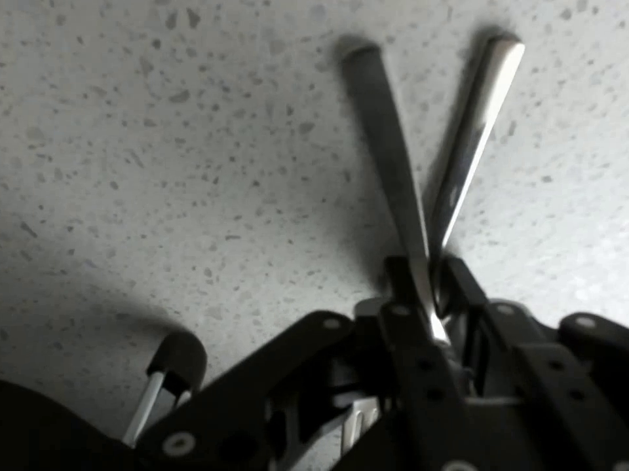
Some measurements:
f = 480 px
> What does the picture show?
A black gripper is at two shiny metal utensil handles over a pale, speckled surface.
> What's the straight distance from the point @ (x=381, y=111) over to the surface at (x=162, y=79) in centimeters? Tell me briefly.
I'd say 6.3 cm.
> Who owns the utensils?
I can't tell from the photo who owns them.
> Range to the surface at (x=162, y=79) in centimeters? Tell me briefly.
Its depth is about 13.9 cm.
> From where this photo was taken, how far away is the point @ (x=381, y=111) in centimeters? Tell me briefly.
Close to 14.1 cm.
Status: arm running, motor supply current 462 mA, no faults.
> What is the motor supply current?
The motor supply current is 462 mA.
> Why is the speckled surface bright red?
The speckled surface isn't red; it looks pale grey.
